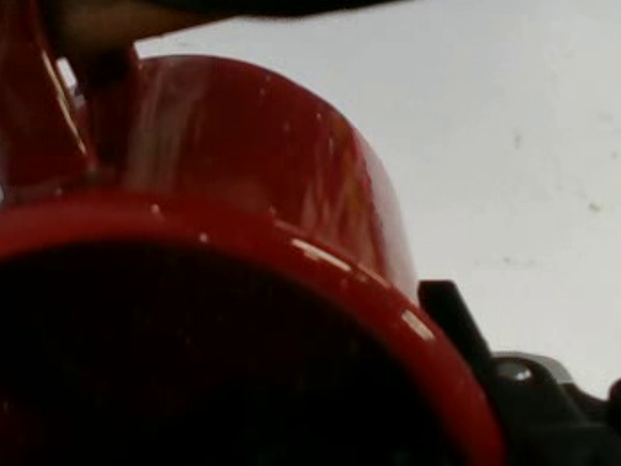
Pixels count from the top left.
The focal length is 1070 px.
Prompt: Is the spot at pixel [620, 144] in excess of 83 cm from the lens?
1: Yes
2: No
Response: 2

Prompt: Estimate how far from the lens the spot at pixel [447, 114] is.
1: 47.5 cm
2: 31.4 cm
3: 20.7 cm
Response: 1

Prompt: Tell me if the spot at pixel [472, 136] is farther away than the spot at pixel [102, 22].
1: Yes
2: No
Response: 1

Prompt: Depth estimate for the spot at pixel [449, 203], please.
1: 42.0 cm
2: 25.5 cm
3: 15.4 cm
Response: 1

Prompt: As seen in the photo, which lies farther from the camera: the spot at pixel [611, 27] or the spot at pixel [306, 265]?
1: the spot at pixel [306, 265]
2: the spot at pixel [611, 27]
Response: 2

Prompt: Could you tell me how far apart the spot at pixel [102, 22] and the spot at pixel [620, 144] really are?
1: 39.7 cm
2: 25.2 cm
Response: 1

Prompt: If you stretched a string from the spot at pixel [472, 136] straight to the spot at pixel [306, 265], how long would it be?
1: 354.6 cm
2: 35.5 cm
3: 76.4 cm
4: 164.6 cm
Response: 2

